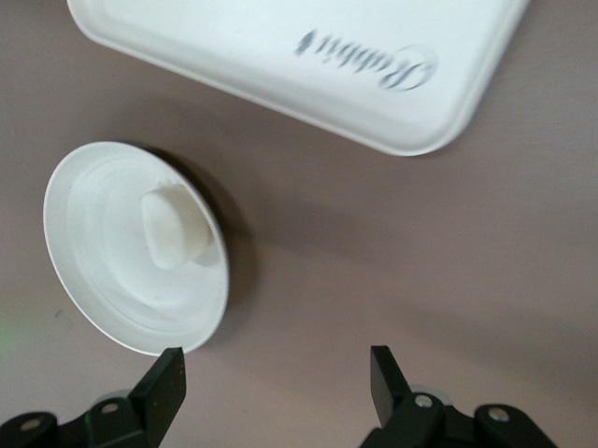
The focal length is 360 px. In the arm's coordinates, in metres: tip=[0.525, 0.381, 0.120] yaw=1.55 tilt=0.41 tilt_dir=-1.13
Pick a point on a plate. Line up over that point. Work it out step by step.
Plate: pixel (152, 308)
Going straight down, the gripper lands at: (344, 260)
Error right in the picture ≈ -0.188 m
Error up in the picture ≈ -0.075 m
Picture right, in the arm's axes = (cos(yaw), sin(yaw)) = (cos(1.55), sin(1.55)) = (0.021, 1.000)
Picture up, in the arm's axes = (-sin(yaw), cos(yaw)) = (-1.000, 0.021)
Move = error right × picture right + error up × picture up = -0.188 × (0.021, 1.000) + (-0.075) × (-1.000, 0.021) = (0.071, -0.190) m
Target = tip + move = (0.525, 0.381) + (0.071, -0.190) = (0.596, 0.191) m
Distance to move = √(0.071² + (-0.190)²) = 0.203 m
Lined up before moving (within 0.02 m)? 0.203 ≥ 0.02, so no
